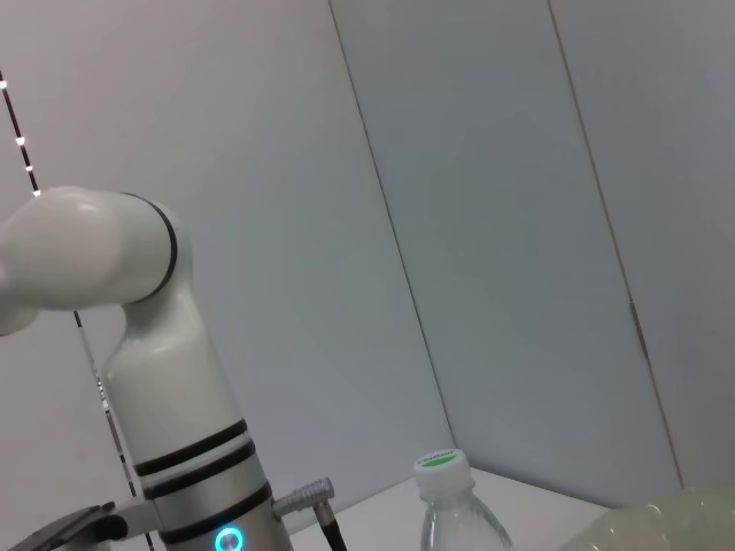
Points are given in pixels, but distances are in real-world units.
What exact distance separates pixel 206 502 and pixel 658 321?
1.248ft

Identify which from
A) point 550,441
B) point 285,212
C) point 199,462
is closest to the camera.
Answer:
point 199,462

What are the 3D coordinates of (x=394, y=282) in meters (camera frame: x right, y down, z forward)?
(0.025, 0.008, 0.919)

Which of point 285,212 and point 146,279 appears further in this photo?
point 285,212

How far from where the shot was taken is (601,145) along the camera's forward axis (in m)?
0.56

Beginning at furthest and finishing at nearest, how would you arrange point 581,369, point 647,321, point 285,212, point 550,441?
point 285,212
point 550,441
point 581,369
point 647,321

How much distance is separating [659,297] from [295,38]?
22.22 inches

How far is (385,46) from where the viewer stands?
80.7cm

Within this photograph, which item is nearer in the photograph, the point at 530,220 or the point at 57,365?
the point at 530,220

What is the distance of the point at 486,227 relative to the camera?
2.397ft

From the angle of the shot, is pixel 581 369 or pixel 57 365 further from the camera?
pixel 57 365

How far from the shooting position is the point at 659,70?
49.2 centimetres

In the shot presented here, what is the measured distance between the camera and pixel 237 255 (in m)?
0.84

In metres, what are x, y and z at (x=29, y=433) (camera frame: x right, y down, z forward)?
(-0.365, 0.165, 0.741)

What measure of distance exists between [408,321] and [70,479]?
1.435ft

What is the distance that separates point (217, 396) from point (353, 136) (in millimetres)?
589

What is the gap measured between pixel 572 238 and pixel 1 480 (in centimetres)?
62.4

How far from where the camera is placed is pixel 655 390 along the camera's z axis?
0.58m

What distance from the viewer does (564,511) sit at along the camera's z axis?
2.295 ft

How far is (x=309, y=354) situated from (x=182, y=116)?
1.064ft

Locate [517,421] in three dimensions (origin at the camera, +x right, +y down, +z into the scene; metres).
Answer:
(0.160, 0.163, 0.785)

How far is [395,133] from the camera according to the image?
2.755ft

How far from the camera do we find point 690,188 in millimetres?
497
